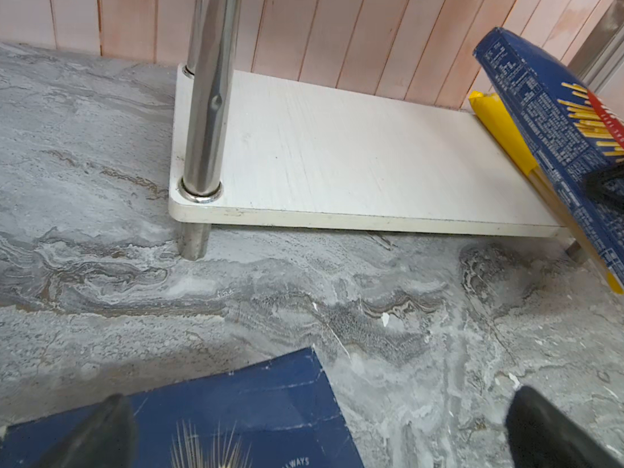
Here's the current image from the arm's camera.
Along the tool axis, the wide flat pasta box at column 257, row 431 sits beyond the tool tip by 48mm.
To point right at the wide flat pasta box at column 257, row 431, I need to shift 27mm left and 80mm down.
